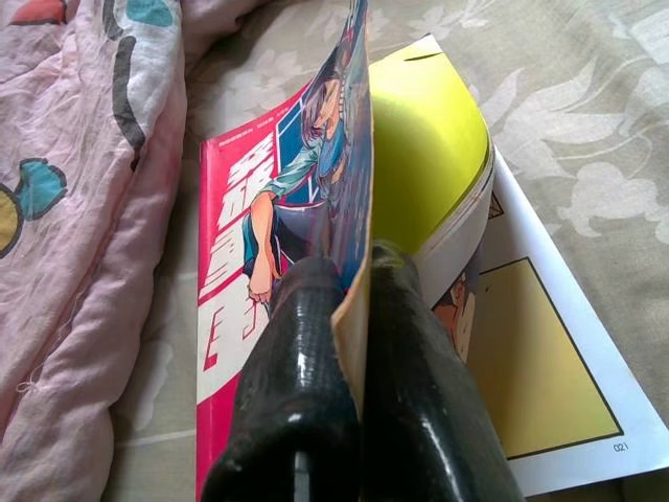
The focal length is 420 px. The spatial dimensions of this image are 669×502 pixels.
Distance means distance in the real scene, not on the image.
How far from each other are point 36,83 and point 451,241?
30.8cm

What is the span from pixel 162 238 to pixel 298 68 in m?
0.135

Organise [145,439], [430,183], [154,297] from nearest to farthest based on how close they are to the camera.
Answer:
[430,183] → [145,439] → [154,297]

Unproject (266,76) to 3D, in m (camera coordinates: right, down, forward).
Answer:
(-0.045, -0.110, 0.271)

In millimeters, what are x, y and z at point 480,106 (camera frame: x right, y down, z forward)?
(65, -62, 184)

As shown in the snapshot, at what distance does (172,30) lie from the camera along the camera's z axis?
0.246 meters

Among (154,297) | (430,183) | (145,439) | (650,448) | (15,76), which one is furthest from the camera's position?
(15,76)

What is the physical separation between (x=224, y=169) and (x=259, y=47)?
11.7cm

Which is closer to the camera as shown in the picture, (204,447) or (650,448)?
(650,448)

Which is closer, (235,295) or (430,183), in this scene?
(430,183)

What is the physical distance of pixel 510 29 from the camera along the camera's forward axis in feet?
0.672

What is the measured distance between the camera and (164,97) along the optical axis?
22.7 cm

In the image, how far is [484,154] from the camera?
0.151 m

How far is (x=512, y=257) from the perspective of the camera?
5.52 inches

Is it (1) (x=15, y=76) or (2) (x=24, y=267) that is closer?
(2) (x=24, y=267)

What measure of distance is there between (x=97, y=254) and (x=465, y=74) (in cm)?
19.0

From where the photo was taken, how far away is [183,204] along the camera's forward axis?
23.0cm

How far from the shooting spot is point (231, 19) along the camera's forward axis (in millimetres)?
299

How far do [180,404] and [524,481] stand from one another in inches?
5.23

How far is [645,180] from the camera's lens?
142 millimetres

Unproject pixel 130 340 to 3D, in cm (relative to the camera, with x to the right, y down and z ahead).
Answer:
(-9.2, 4.2, 18.7)

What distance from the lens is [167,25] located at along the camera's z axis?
0.799 feet

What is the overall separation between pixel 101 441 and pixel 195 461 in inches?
1.62
